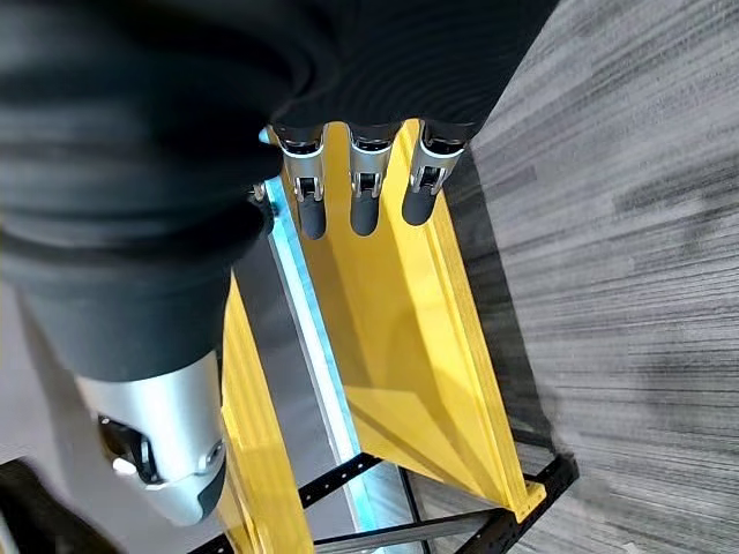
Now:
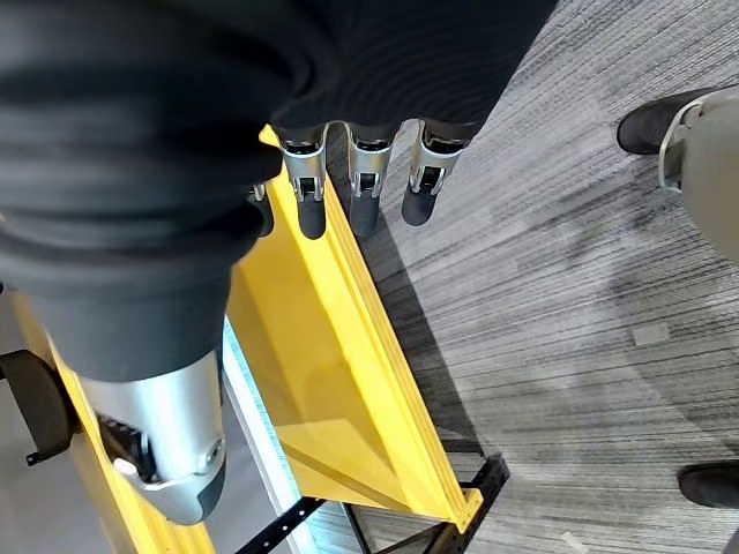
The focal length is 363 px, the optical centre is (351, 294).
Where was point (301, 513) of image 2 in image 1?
[360, 465]
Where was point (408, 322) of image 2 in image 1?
[492, 307]
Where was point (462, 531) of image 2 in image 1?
[519, 521]
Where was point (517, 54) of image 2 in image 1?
on the gripper
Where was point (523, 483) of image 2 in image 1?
[592, 487]
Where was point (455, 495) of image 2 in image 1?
[517, 485]
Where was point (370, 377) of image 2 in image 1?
[447, 359]
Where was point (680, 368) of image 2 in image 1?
out of view
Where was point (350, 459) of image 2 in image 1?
[414, 430]
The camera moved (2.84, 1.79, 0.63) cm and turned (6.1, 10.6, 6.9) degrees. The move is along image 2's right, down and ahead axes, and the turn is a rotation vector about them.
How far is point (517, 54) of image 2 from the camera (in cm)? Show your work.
In image 1: it moves with the camera, so can't triangulate
Estimated depth ≈ 7.3 cm
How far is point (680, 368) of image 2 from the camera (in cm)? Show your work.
In image 1: out of view, so can't triangulate
Estimated depth ≈ 47.3 cm
